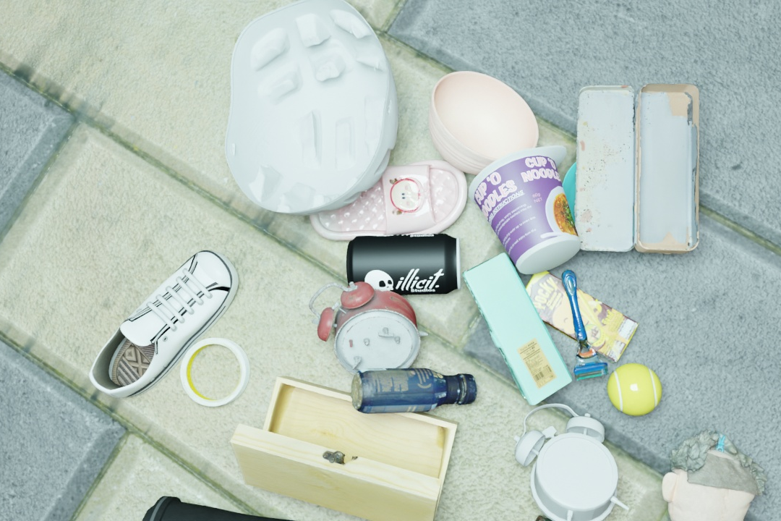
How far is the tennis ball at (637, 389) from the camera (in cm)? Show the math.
Endpoints: (607, 390), (662, 390)
Physical span ≈ 7.0 cm
Span in pixels = 662 - 607 = 55 px
Focal length ≈ 660 px
Distance = focal length * physical span / span in pixels = 660 * 7.0 / 55 = 84.0 cm
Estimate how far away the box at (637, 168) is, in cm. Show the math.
Endpoints: (645, 85), (645, 252)
Physical span ≈ 21.2 cm
Span in pixels = 252 - 85 = 167 px
Distance = focal length * physical span / span in pixels = 660 * 21.2 / 167 = 83.8 cm
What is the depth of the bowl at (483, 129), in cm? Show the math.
Endpoints: (428, 124), (537, 124)
Physical span ≈ 14.5 cm
Span in pixels = 537 - 428 = 109 px
Distance = focal length * physical span / span in pixels = 660 * 14.5 / 109 = 87.8 cm
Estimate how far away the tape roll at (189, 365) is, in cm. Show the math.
Endpoints: (179, 373), (250, 373)
Physical span ≈ 9.7 cm
Span in pixels = 250 - 179 = 71 px
Distance = focal length * physical span / span in pixels = 660 * 9.7 / 71 = 90.2 cm
